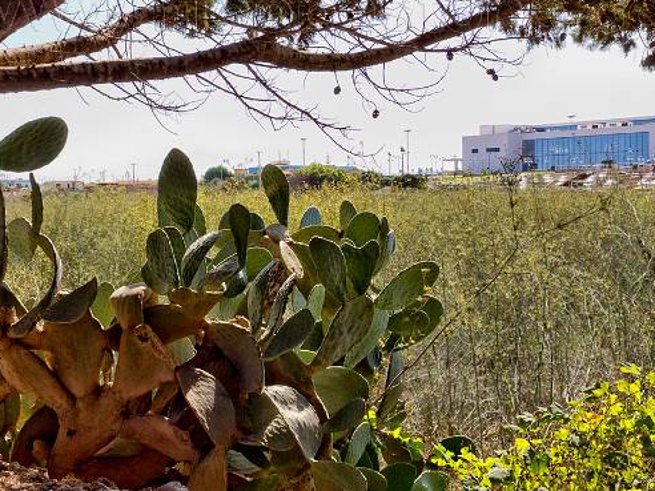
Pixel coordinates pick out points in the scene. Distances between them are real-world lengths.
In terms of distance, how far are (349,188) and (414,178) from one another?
263 centimetres

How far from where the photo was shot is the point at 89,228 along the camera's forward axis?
6.97m

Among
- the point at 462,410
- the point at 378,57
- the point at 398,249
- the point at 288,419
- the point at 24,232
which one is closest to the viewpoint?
the point at 288,419

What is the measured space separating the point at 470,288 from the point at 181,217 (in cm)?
239

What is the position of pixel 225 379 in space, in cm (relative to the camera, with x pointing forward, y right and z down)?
(163, -18, 23)

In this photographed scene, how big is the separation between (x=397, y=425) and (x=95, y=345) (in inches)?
33.3

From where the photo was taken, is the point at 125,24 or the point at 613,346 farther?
the point at 613,346

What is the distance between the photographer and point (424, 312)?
84.2 inches

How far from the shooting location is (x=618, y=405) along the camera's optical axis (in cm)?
178

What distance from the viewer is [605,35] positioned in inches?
135

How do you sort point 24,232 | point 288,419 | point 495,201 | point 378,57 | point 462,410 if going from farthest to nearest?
point 495,201
point 462,410
point 378,57
point 24,232
point 288,419

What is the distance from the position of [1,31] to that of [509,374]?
8.00 feet

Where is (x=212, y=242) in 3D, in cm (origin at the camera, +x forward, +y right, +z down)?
(165, -20, 0)

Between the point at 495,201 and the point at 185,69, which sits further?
the point at 495,201

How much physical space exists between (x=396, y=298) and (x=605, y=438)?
19.0 inches

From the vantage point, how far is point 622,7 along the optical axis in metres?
2.93

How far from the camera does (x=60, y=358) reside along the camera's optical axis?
1596 mm

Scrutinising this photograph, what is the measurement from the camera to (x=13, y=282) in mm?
3866

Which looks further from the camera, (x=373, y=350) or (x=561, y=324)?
(x=561, y=324)

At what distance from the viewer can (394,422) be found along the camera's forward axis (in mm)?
2193

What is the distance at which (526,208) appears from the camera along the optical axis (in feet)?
24.5

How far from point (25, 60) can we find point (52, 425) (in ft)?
3.12

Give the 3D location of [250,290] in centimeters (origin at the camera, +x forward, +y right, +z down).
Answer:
(176, -14, 8)
